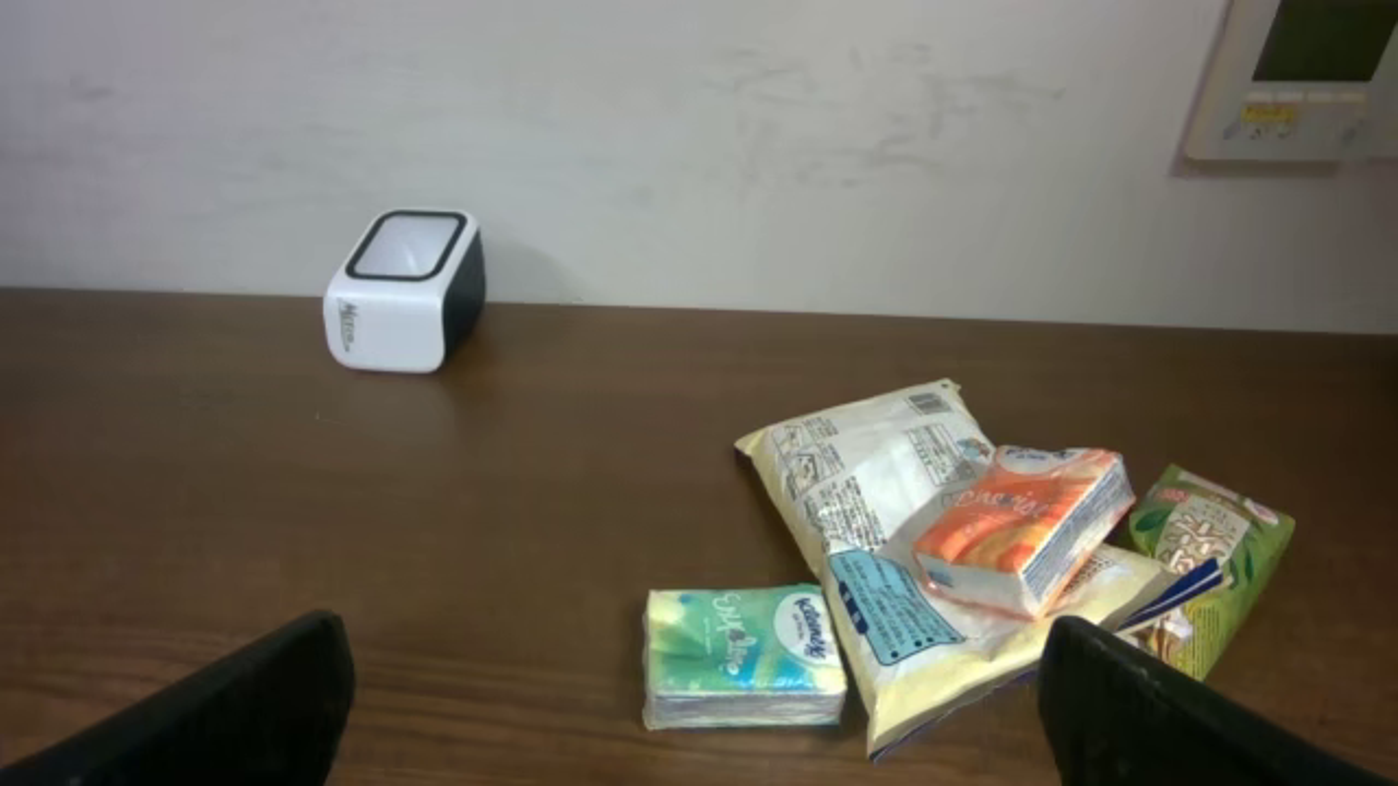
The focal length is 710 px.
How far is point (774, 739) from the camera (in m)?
0.270
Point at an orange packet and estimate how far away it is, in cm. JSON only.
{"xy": [1021, 525], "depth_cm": 25.9}
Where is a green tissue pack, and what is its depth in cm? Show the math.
Location: (743, 658)
Endpoints: (643, 659), (838, 654)
Apparent size = sqrt((838 - 643)^2 + (659 - 654)^2) = 195 px
Real size: about 7.2 cm
Depth = focal length * real size / apparent size = 710 * 7.2 / 195 = 26.2 cm
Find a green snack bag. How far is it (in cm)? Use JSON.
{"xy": [1206, 555], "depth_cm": 28.5}
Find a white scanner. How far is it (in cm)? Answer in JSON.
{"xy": [405, 289], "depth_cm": 50.2}
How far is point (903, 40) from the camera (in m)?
0.519
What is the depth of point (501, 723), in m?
0.274
